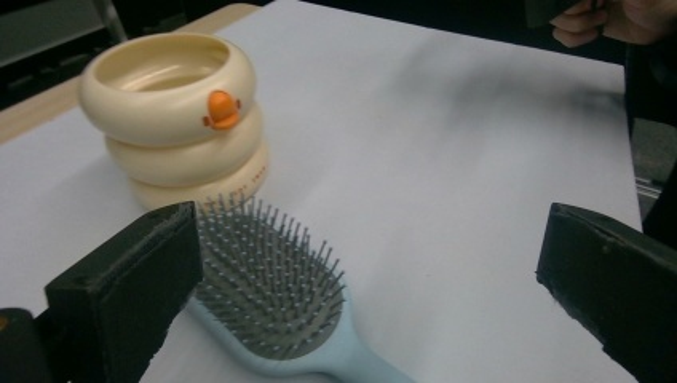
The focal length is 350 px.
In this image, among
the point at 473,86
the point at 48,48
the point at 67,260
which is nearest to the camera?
the point at 67,260

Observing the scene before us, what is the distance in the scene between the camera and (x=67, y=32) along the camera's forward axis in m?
1.453

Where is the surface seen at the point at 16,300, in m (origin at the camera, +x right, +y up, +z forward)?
(-0.193, -0.066, 0.207)

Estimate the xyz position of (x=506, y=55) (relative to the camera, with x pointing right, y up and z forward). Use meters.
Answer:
(0.221, 0.179, 0.453)

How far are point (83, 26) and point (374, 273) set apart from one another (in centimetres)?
186.8

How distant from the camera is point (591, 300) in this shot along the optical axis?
0.075 meters

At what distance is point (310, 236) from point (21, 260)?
0.190 m

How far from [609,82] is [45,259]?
574mm

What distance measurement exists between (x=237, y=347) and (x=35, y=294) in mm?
140

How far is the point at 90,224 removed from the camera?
247 mm

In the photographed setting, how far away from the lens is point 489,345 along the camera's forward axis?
197 mm

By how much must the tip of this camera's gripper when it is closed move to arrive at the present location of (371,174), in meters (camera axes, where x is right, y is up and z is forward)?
(0.018, 0.021, 0.177)

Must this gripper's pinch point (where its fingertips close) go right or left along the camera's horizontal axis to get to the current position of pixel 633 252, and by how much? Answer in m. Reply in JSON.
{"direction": "right", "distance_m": 0.047}

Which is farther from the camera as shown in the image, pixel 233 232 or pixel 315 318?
pixel 233 232

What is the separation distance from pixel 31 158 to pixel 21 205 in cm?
5.7

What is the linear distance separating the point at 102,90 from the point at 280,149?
0.480 feet

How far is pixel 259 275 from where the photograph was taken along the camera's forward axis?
193mm

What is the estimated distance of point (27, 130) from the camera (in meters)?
0.352

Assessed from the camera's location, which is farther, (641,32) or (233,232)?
(641,32)

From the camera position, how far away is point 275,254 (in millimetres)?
206

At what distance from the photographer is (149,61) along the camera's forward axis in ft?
0.785

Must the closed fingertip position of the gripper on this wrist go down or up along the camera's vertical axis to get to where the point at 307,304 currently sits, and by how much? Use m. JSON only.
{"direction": "down", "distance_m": 0.052}

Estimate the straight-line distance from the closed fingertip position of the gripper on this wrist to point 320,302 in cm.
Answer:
9.2

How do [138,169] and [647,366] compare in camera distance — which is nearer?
[647,366]

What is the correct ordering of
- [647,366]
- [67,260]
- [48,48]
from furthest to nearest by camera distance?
[48,48] → [67,260] → [647,366]

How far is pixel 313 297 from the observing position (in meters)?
0.186

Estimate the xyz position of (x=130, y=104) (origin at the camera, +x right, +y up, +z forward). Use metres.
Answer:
(-0.111, 0.046, 0.183)
